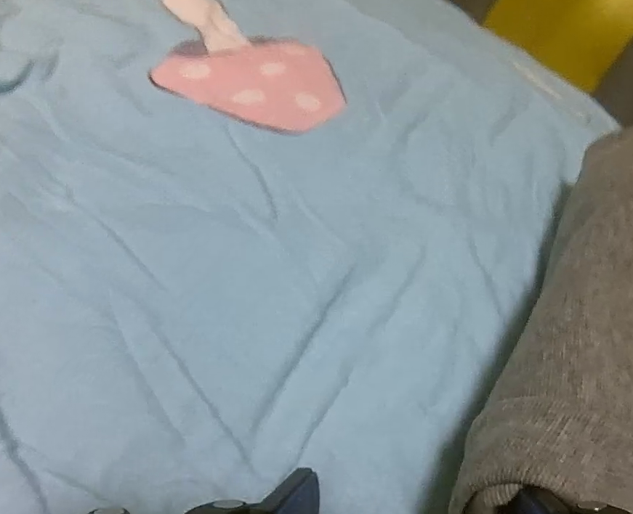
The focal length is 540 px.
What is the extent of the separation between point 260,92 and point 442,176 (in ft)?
0.347

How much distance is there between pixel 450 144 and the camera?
12.03 inches

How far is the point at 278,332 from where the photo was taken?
191 millimetres

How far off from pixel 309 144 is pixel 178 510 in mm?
177

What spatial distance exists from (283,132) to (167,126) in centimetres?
5.6

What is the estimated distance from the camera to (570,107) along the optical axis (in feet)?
1.392

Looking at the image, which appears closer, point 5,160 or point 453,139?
point 5,160

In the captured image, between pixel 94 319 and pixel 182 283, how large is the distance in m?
0.035

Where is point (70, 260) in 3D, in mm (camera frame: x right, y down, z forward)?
(-88, -2, 181)

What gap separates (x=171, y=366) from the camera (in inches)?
6.67

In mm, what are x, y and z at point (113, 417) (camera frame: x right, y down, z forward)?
(-63, 46, 151)

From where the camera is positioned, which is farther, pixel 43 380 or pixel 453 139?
pixel 453 139

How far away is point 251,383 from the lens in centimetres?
17.7

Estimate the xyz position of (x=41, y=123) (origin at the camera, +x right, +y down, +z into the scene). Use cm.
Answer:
(-12.8, -6.5, 22.2)

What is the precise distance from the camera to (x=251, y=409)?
17.2 centimetres

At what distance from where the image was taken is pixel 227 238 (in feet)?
0.684

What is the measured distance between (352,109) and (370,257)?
104 mm

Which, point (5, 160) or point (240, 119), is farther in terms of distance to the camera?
point (240, 119)

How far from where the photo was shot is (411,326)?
0.703 ft

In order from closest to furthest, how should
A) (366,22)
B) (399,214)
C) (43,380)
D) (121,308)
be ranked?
(43,380) < (121,308) < (399,214) < (366,22)

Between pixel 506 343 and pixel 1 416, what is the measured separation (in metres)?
0.202

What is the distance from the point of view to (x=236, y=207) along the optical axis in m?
0.220

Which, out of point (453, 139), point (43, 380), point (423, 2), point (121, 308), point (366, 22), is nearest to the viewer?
point (43, 380)
